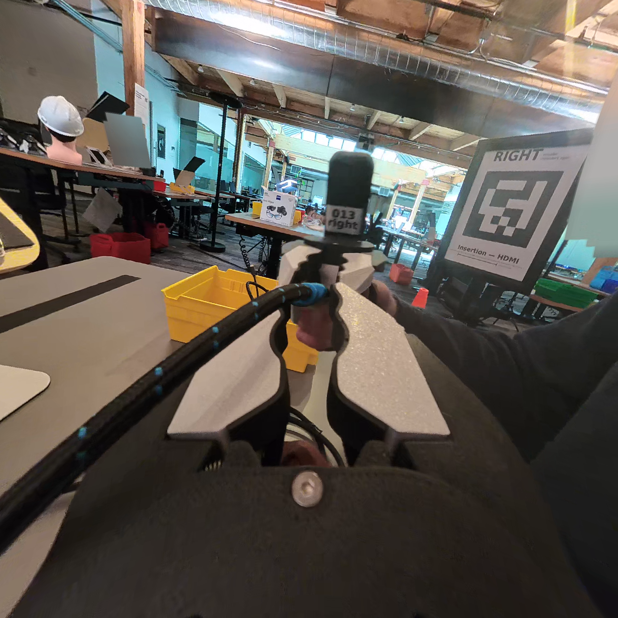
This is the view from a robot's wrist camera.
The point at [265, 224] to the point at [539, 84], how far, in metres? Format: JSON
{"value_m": 3.84}
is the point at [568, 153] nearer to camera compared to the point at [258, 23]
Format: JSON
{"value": true}
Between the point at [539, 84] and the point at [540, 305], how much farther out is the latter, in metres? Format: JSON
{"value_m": 0.83}
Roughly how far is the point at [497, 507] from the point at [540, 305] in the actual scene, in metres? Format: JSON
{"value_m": 5.12}
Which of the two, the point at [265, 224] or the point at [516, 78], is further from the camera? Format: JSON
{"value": "point at [516, 78]"}
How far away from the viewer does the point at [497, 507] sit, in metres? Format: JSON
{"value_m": 0.05}
